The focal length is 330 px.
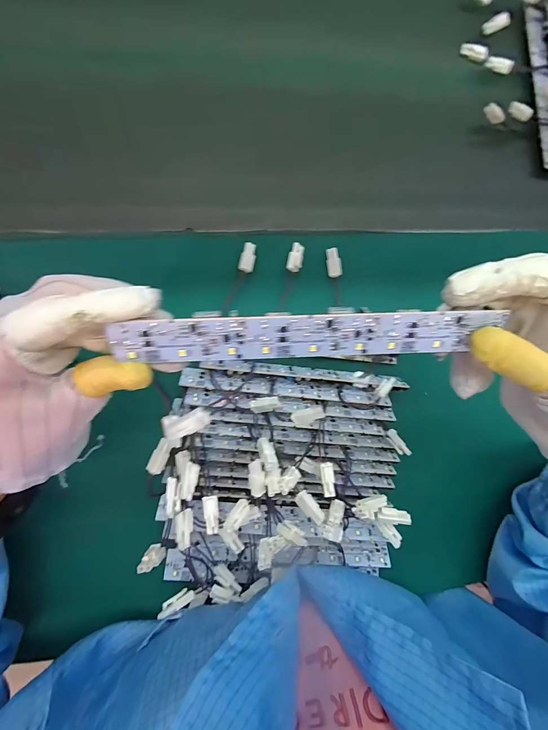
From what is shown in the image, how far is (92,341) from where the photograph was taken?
0.164m

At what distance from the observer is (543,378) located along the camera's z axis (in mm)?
156

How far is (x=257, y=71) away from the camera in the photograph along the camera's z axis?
0.463m

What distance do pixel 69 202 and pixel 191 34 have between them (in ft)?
0.931

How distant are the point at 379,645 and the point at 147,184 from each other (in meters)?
0.537

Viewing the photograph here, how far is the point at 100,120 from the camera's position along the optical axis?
1.321 feet

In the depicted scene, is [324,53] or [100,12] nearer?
[100,12]

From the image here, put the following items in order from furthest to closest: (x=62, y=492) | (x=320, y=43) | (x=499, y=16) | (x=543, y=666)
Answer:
1. (x=320, y=43)
2. (x=499, y=16)
3. (x=62, y=492)
4. (x=543, y=666)

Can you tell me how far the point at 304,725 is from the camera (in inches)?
7.39

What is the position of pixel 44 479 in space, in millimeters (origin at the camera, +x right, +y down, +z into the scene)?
(-132, 66, 192)

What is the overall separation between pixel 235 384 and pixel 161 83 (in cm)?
42.5

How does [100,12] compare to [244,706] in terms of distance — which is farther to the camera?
[100,12]

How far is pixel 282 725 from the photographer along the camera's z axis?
158mm

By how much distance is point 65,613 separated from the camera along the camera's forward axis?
0.995 ft

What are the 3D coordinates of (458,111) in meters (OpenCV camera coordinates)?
(0.215, -0.296, 0.389)

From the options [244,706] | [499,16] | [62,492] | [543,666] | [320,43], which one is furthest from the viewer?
[320,43]

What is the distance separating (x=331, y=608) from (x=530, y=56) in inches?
23.52

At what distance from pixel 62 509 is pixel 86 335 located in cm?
24.2

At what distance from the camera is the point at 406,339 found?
169 mm

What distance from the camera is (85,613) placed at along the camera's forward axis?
1.036 ft

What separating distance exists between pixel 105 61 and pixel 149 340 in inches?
17.67

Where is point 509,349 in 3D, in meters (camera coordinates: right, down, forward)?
(0.114, -0.008, 0.161)

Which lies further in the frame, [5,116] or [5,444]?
[5,116]
